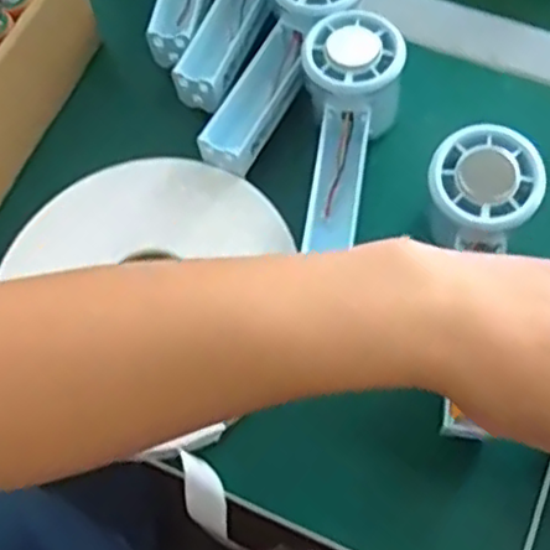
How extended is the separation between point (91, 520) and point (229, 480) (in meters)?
0.21

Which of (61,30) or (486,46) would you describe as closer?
(61,30)

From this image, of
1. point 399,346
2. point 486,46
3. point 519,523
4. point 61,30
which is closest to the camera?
point 399,346

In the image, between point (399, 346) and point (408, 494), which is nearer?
point (399, 346)

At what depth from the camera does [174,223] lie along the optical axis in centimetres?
44.9

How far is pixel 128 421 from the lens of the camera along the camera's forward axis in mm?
289

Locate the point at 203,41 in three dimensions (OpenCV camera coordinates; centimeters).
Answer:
(-4.3, -14.1, 46.5)

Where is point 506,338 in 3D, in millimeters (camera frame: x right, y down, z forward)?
(86, 24, 286)

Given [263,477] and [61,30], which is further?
[61,30]

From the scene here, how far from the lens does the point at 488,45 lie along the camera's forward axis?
0.49m

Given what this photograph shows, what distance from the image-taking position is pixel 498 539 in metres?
0.37

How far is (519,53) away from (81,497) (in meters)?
0.42

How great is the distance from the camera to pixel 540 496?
0.37 m

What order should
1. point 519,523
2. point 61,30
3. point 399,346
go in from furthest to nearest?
point 61,30 → point 519,523 → point 399,346

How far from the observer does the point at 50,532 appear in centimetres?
56.2

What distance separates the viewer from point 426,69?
0.45m

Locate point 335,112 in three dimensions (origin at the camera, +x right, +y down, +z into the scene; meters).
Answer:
(0.033, -0.091, 0.428)

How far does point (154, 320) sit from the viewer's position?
0.899ft

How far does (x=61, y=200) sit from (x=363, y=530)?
9.45 inches

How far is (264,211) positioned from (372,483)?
155 millimetres

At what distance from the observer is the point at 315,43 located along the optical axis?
1.389 feet

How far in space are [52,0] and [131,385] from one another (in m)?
0.26

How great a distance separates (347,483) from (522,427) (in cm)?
12.5
